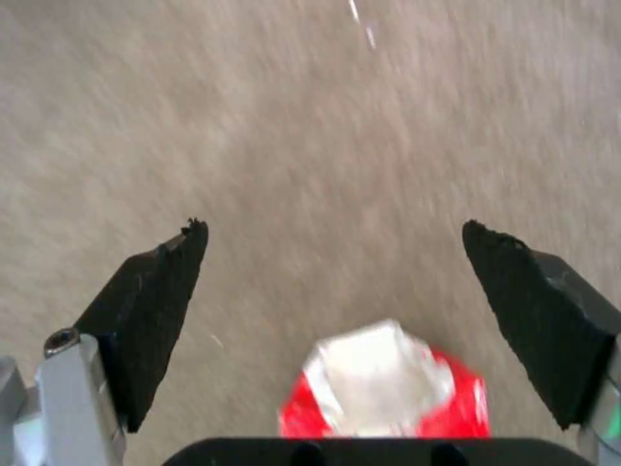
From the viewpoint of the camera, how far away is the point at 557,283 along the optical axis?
0.270 ft

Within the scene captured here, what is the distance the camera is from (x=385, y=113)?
0.29 metres

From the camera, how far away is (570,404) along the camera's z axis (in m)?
0.08

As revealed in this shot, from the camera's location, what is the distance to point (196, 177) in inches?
11.05

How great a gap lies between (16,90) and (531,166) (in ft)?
1.57

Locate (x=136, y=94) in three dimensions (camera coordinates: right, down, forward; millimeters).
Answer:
(-163, -97, 294)

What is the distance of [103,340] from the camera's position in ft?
0.22

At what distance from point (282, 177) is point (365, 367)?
0.455 feet

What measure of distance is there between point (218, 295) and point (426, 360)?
0.17m

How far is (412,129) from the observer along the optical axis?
0.29m

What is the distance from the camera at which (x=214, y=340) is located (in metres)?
0.26

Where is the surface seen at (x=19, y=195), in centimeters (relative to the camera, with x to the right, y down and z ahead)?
(-25.8, -2.4, 27.7)

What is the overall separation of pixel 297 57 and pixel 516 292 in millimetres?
259

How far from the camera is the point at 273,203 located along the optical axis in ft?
0.91

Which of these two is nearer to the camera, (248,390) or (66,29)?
(248,390)

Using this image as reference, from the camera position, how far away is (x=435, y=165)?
283 mm

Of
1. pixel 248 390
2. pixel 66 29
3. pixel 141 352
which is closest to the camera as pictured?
pixel 141 352

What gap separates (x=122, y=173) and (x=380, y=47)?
254 mm

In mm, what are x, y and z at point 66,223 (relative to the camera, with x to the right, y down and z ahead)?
(-214, -6, 273)

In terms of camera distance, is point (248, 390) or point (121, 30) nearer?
point (248, 390)

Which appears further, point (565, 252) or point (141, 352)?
point (565, 252)

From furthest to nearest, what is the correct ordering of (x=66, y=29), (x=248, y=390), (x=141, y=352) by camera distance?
(x=66, y=29) → (x=248, y=390) → (x=141, y=352)

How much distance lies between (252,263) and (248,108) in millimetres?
109
